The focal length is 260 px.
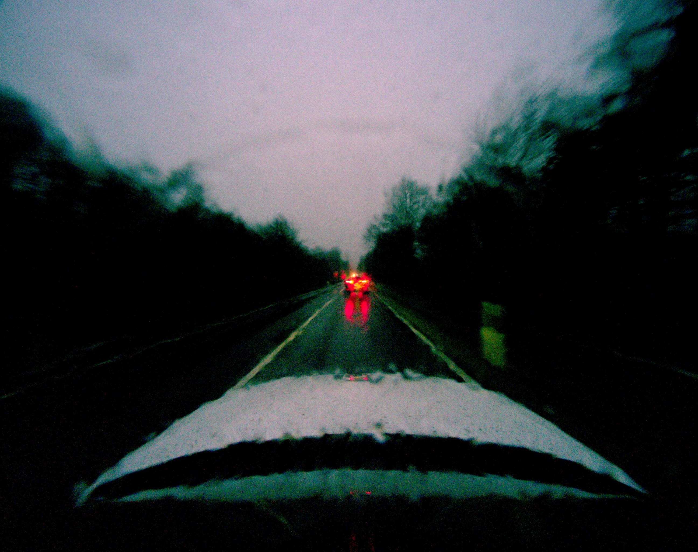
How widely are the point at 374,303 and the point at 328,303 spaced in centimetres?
571

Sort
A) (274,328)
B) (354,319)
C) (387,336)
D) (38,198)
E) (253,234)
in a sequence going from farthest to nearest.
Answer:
(253,234) > (354,319) > (38,198) > (274,328) > (387,336)

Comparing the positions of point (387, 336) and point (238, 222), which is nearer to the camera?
point (387, 336)

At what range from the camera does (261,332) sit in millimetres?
7243

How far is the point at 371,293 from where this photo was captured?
65.9ft

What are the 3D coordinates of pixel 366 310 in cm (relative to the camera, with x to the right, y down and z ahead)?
(95, 272, 1991)

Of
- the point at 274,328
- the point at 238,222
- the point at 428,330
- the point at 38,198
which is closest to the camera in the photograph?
the point at 428,330

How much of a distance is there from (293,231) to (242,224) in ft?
57.8

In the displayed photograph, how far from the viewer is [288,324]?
28.1 ft

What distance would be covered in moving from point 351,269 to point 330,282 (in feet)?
114

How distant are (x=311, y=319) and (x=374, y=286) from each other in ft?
37.3

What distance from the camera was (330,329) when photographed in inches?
300

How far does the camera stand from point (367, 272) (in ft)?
66.1

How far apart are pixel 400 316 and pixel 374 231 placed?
33.0 m

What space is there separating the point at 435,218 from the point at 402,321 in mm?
19451

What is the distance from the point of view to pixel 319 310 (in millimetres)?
11813

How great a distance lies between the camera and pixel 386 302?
14643mm

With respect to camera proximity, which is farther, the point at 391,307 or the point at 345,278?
the point at 345,278

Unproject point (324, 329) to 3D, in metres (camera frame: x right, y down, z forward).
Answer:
(-0.85, 1.55, 7.48)

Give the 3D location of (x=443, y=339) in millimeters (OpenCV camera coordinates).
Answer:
(2155, 1553, 6315)

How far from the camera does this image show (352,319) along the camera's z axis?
20.0 metres

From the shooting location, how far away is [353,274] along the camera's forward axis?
20.4 m

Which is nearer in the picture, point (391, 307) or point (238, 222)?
point (391, 307)
